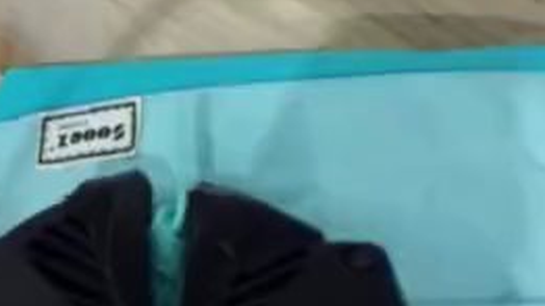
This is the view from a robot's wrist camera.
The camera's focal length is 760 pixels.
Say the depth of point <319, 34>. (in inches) roughly 10.4in
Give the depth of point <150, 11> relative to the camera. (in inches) roughly 10.5in
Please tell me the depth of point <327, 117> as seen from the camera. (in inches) roughly 8.5in
